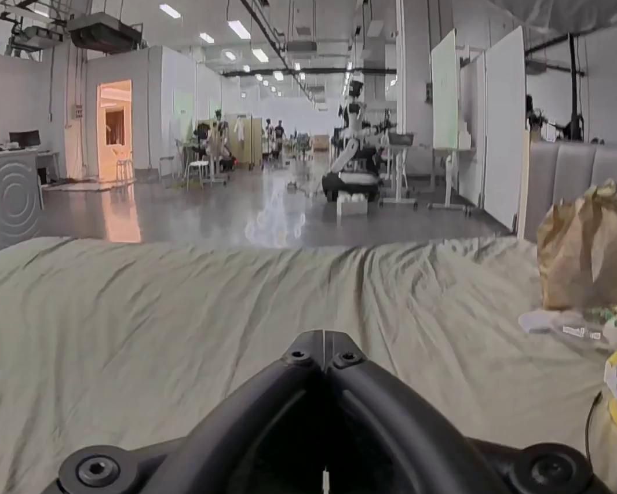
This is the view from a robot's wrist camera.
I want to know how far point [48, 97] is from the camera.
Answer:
Somewhere near 527 cm.
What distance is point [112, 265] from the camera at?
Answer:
Point [112, 265] sits about 88 cm away.
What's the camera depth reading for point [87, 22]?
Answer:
443 cm, roughly.
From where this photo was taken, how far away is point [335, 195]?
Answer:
Roughly 405 cm from the viewpoint.
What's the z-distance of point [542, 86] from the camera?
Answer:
Estimated at 637 cm.
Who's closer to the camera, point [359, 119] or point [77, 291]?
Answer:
Point [77, 291] is nearer.
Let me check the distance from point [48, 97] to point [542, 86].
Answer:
roughly 1204 cm
